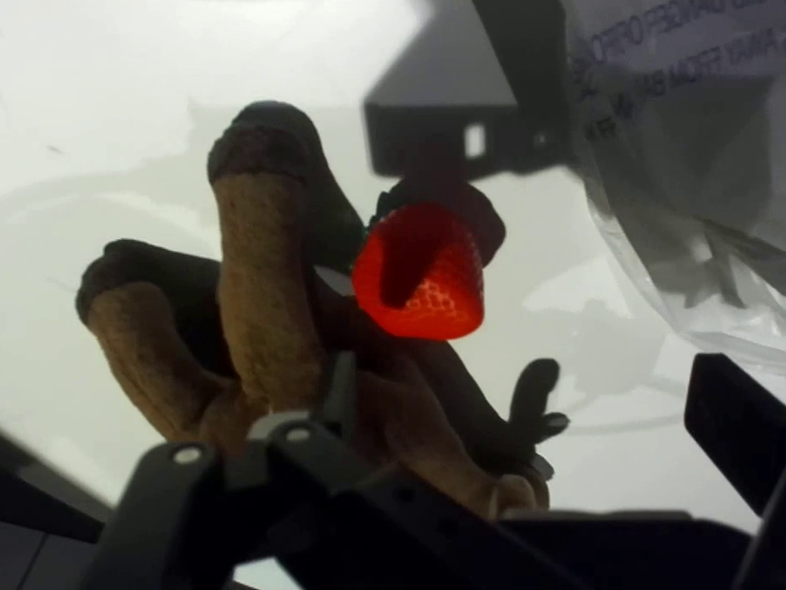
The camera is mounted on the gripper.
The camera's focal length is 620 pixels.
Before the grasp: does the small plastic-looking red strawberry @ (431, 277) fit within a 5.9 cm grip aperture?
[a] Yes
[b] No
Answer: a
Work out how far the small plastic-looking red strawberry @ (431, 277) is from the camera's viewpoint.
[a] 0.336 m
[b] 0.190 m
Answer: b
